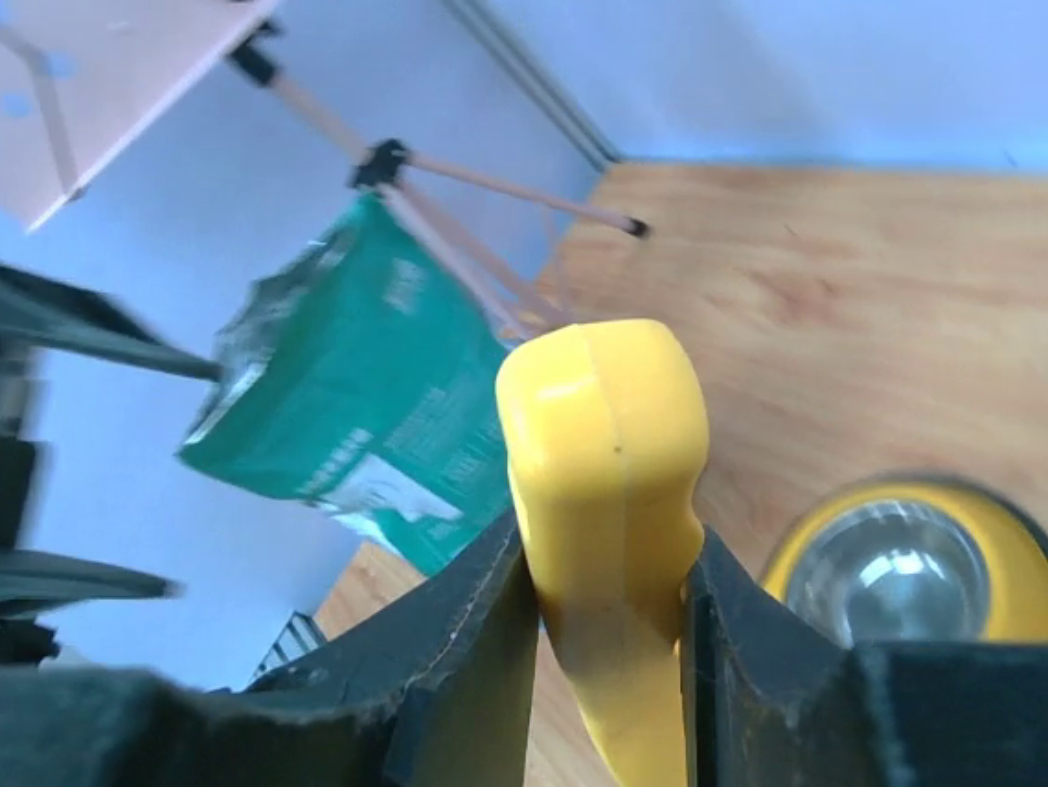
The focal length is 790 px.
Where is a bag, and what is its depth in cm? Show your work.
Position in the image: (350, 418)
Edges: (273, 497), (475, 307)
Size in pixels = √((475 − 273)² + (497 − 307)²) = 277 px
Actual size ≈ 16.9 cm
Distance = focal length × actual size / size in pixels = 790 × 16.9 / 277 = 48.2 cm
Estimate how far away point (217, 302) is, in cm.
85.0
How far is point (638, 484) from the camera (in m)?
0.100
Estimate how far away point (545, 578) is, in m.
0.118
